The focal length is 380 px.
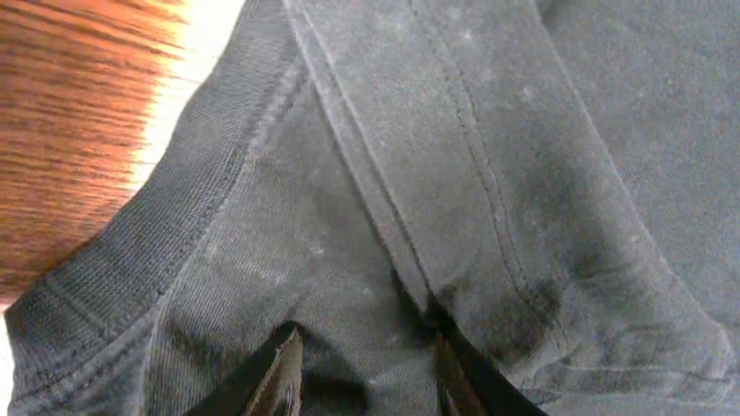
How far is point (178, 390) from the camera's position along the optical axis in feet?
0.308

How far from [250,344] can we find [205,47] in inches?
2.93

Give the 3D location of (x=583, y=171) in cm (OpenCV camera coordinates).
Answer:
(6.4, -1.1, 11.2)

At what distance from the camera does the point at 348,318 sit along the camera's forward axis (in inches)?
4.04

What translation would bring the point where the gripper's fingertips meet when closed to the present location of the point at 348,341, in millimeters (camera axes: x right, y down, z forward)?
(-5, 3, 8)

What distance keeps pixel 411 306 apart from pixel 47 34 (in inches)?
4.26

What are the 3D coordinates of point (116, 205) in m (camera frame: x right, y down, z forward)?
(-0.060, -0.001, 0.087)

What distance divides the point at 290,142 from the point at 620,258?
0.347 feet

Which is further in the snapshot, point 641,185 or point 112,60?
point 641,185

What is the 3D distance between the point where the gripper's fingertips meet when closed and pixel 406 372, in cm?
2.1

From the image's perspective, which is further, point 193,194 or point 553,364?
point 553,364

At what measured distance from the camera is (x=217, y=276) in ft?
0.304

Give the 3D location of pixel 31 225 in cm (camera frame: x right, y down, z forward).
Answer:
(-7.8, 0.4, 8.5)

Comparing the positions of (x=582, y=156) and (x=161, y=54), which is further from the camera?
(x=582, y=156)

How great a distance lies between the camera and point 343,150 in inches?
3.78

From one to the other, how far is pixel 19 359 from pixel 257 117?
78 millimetres

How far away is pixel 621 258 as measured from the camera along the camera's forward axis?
11.7 cm

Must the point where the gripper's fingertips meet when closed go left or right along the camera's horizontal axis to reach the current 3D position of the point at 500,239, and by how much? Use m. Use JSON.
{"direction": "right", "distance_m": 0.039}

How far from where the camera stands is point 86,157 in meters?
0.086

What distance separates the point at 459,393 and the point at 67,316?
0.293 feet

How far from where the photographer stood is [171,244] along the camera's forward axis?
3.51 inches

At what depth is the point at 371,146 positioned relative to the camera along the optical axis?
9.7cm

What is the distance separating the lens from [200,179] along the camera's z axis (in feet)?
0.293

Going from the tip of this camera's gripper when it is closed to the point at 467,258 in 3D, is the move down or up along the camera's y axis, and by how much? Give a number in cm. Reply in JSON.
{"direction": "up", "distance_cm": 1.9}
